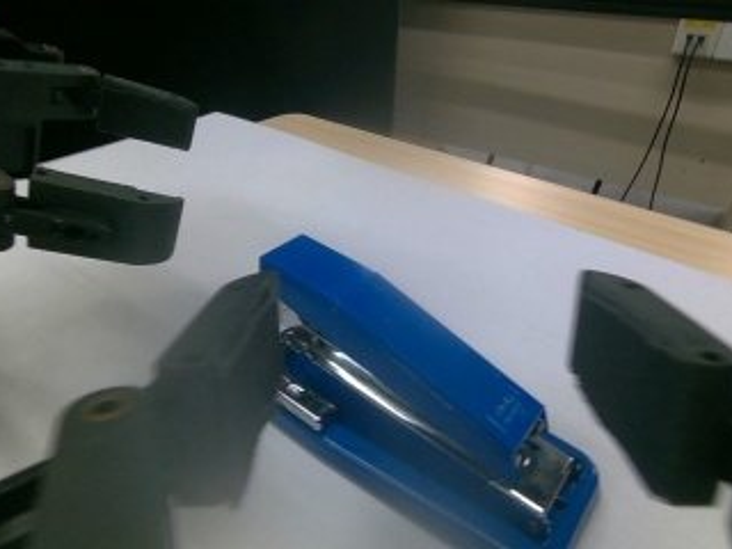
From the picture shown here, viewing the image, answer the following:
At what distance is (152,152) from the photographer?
0.440 m

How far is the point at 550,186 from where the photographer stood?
0.408 m

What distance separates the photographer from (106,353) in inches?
9.10

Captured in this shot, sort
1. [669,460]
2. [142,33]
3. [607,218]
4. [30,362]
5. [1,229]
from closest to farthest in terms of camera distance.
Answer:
[669,460], [1,229], [30,362], [607,218], [142,33]

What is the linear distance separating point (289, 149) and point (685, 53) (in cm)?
108.4

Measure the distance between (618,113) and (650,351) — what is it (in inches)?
53.82

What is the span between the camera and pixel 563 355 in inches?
8.54

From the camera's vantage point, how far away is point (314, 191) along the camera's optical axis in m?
0.364

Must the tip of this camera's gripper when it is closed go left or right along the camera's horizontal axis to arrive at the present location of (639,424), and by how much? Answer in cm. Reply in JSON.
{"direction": "right", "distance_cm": 3.0}

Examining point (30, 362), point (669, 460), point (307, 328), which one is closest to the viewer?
point (669, 460)

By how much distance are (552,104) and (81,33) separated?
1103 millimetres

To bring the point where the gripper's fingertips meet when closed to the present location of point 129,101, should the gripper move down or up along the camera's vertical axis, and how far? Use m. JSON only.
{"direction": "up", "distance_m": 0.082}

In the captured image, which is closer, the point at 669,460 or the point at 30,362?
the point at 669,460

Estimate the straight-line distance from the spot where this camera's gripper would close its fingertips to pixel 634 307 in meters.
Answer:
0.045

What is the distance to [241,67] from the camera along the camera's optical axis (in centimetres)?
90.8

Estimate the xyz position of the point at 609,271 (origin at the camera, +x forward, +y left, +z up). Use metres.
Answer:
(0.267, -0.134, 0.002)

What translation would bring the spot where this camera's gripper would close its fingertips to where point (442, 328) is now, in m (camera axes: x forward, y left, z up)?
(0.051, -0.012, -0.011)

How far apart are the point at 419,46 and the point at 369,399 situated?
152.1 centimetres

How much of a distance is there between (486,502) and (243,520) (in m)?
0.078

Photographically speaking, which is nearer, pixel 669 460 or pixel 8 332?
pixel 669 460

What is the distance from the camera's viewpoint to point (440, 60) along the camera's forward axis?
1.474m

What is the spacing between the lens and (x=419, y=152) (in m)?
0.475

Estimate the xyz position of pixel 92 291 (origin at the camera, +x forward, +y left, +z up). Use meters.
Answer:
(0.273, 0.147, -0.009)

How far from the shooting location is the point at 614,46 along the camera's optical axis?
116.8cm

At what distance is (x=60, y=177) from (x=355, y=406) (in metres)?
0.116

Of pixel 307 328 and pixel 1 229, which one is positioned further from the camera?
pixel 307 328

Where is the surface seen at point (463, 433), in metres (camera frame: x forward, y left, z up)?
(0.151, -0.030, -0.049)
